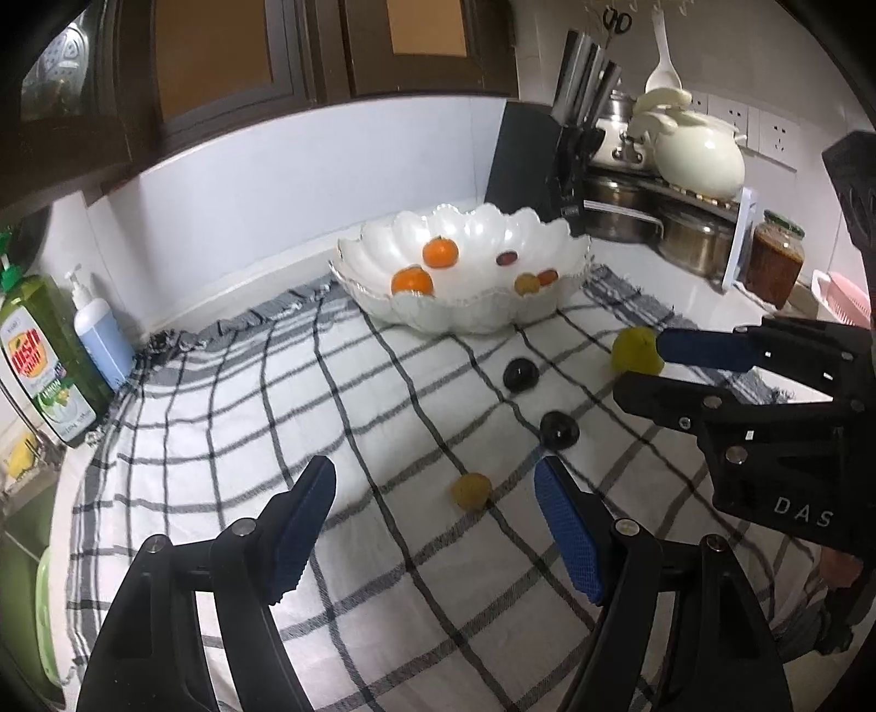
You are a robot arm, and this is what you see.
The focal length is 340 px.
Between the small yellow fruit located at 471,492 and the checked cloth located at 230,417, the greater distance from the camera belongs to the checked cloth.
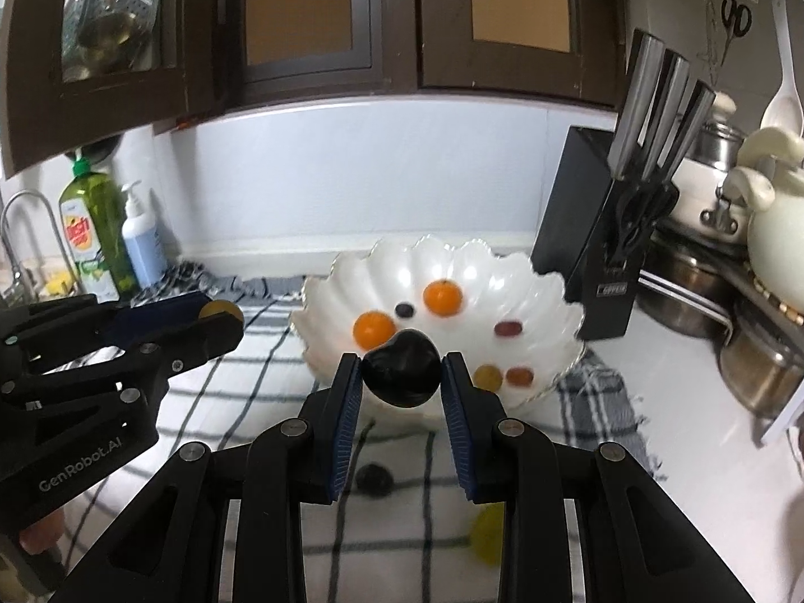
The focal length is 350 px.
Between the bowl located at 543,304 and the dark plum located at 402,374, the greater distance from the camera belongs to the bowl.
